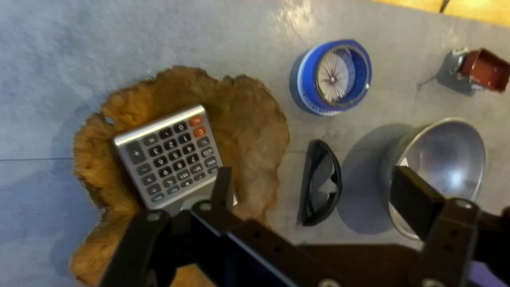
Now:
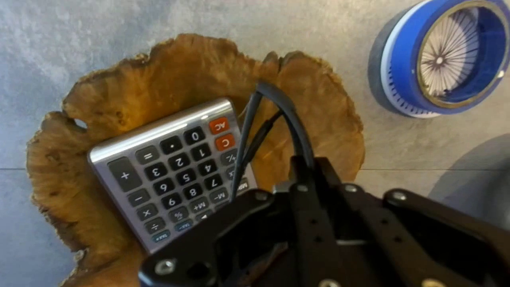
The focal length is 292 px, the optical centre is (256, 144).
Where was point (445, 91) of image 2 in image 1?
[338, 97]
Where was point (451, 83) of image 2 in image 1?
[342, 92]
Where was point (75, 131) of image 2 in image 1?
[106, 125]
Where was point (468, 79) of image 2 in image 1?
[351, 90]
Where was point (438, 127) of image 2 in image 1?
[339, 122]
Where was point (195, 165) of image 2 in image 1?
[181, 147]
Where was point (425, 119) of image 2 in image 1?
[330, 116]
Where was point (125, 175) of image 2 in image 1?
[136, 153]
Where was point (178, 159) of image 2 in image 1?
[170, 143]
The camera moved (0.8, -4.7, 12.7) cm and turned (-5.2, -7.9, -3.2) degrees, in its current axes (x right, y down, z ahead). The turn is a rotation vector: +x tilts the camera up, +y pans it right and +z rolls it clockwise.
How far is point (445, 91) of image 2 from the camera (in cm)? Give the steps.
Same point in image 1: (338, 97)
Lens distortion: small
With the camera's turn undone = (338, 97) rotated by (5.2, 7.9, 3.2) degrees = (389, 72)
Shift in x = 389 - 445 = -56 px
Pixels from centre = 389 - 256 = 133 px
Depth = (focal length × move right - pixels from centre × move ahead) / shift = (292 × 0.8 - 133 × 12.7) / (-56) = (233.6 - 1689.1) / (-56) = -1455.5 / (-56) = 26.0 cm
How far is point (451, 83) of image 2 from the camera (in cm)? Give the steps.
Same point in image 1: (342, 92)
Lens distortion: small
With the camera's turn undone = (342, 92) rotated by (5.2, 7.9, 3.2) degrees = (394, 67)
Shift in x = 394 - 451 = -57 px
Pixels from centre = 394 - 256 = 138 px
Depth = (focal length × move right - pixels from centre × move ahead) / shift = (292 × 0.8 - 138 × 12.7) / (-57) = (233.6 - 1752.6) / (-57) = -1519 / (-57) = 26.6 cm
